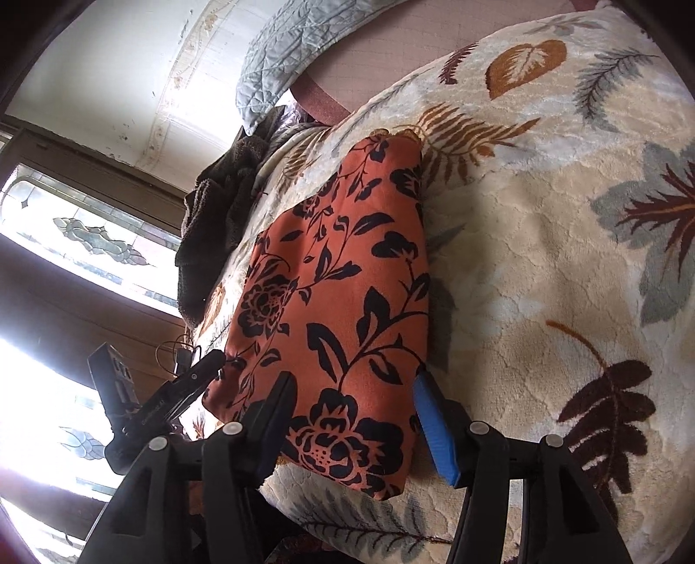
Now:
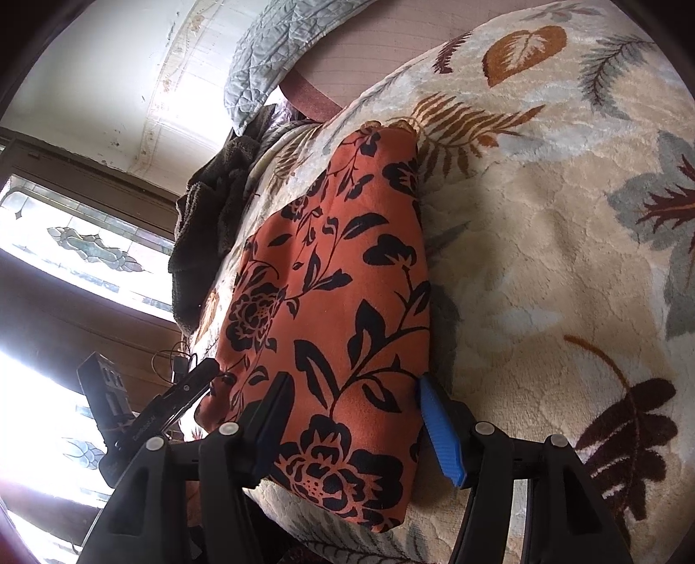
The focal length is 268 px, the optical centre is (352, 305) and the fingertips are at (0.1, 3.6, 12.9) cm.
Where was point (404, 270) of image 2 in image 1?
[407, 263]
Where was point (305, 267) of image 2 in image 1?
[316, 260]
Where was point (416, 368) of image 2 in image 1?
[416, 346]
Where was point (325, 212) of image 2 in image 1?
[336, 211]
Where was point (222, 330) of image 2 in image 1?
[233, 318]
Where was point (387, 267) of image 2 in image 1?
[393, 259]
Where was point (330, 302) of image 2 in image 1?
[341, 289]
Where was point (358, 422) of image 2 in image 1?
[364, 393]
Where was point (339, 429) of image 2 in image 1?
[346, 401]
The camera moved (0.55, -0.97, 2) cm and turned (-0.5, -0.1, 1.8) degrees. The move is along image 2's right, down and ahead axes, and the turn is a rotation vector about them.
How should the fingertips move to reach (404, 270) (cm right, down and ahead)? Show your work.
Same point in image 1: (407, 263)
Lens distortion: too large to triangulate
Depth by eye ≈ 13.8 cm
Right of the camera = (x − centre x) × depth / focal length = (404 − 352) × 13.8 / 268 = 2.7 cm
Down from the camera = (y − centre y) × depth / focal length = (270 − 305) × 13.8 / 268 = -1.8 cm
From the fingertips = (right, down, depth) − fingertips = (2.7, -1.8, 13.8) − (0.1, 3.6, 12.9) = (2.6, -5.4, 0.9) cm
Would the fingertips close on that exact spot? no
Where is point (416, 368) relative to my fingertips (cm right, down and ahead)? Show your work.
Same point in image 1: (416, 346)
Lens distortion: small
Corrected for the turn = (416, 346) rotated by (0.5, 0.1, -1.8) degrees = (418, 342)
Shift in y = 342 − 368 = -26 px
Pixels from centre = 342 − 305 = 37 px
Depth = (focal length × move down − pixels from centre × move ahead) / shift = (268 × (-0.97) − 37 × 2) / (-26) = (-259.96 − 74) / (-26) = -333.96 / (-26) = 12.8 cm
Right of the camera ≈ 3.2 cm
Down from the camera ≈ 3.1 cm
From the fingertips = (right, down, depth) − fingertips = (3.2, 3.1, 12.8) − (0.1, 3.6, 12.9) = (3.1, -0.5, -0.1) cm
Would the fingertips close on that exact spot? maybe
